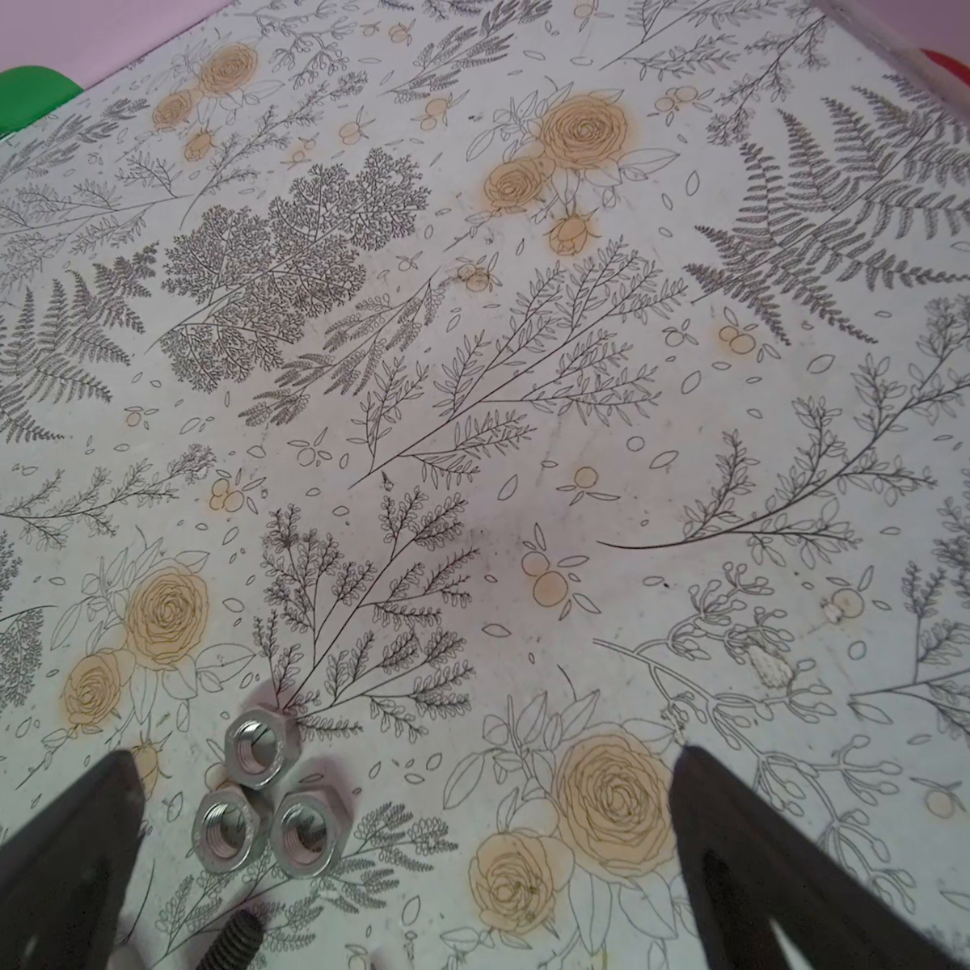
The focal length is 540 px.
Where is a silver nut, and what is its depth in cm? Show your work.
Position in the image: (310, 826)
Edges: (270, 832), (349, 832)
Span in pixels = 349 − 270 = 79 px
Real span ≈ 2.7 cm
Depth = focal length × real span / span in pixels = 540 × 2.7 / 79 = 18.5 cm
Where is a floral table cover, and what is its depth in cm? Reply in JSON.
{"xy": [520, 385], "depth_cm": 22.9}
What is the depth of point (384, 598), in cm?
21.4
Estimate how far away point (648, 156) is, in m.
0.250
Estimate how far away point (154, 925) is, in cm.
19.6
